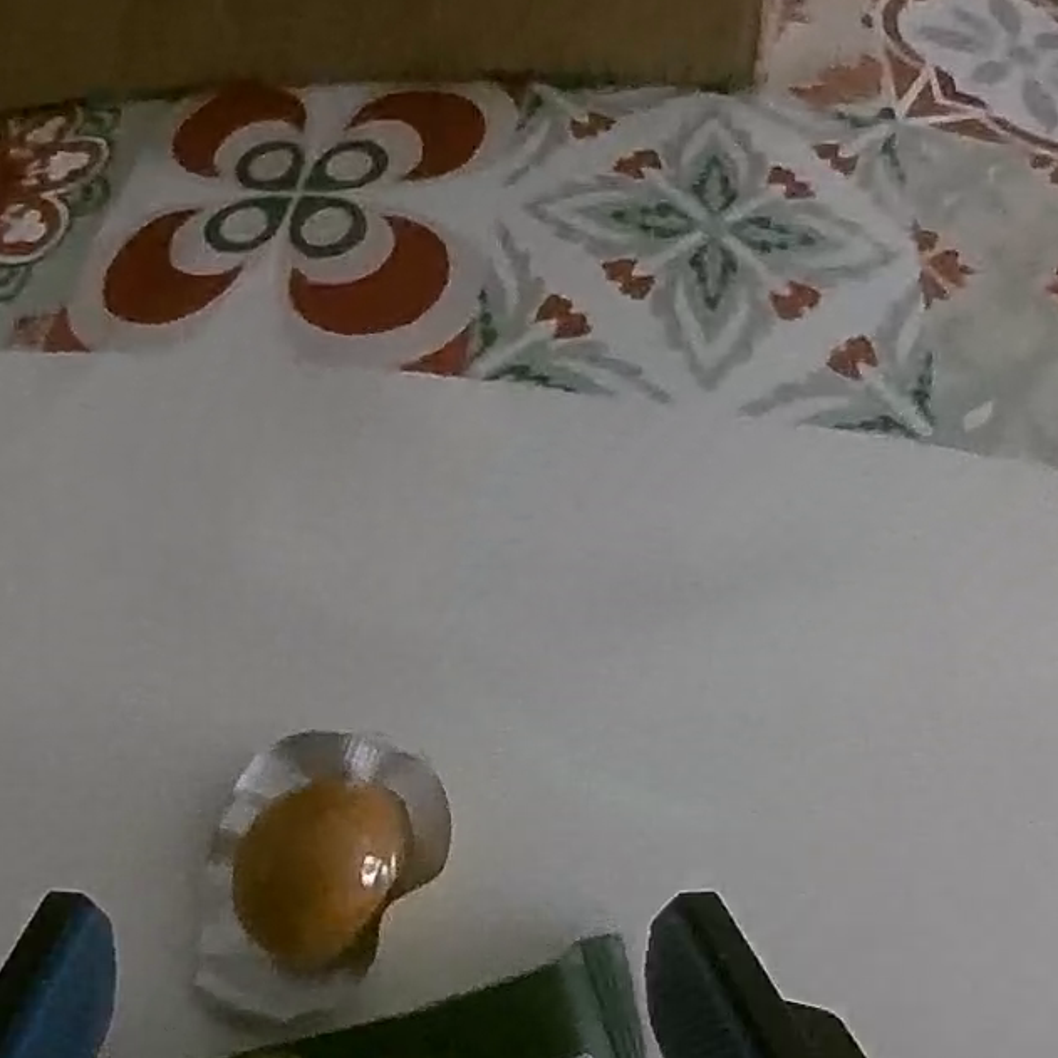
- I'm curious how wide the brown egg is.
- around 1 inch
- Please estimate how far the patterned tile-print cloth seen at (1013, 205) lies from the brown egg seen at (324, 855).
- around 8 inches
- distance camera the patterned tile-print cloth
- around 7 inches
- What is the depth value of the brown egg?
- around 5 inches
